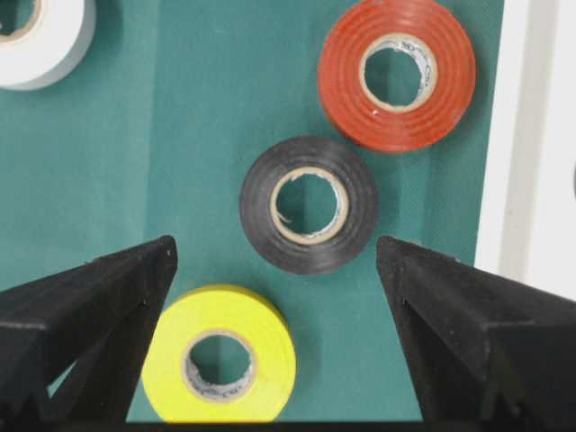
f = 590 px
does the camera sit more than 30 inches from the black roll located at (308, 205)
Format: JSON
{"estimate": false}
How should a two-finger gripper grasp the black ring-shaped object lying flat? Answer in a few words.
Grip its outer edges from opposite sides
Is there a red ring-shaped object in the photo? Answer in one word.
Yes
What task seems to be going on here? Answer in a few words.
Picking up rolls of tape
In this photo, does the yellow roll located at (219, 354) lie less than 20 inches from the point the shot was taken from? Format: JSON
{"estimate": true}
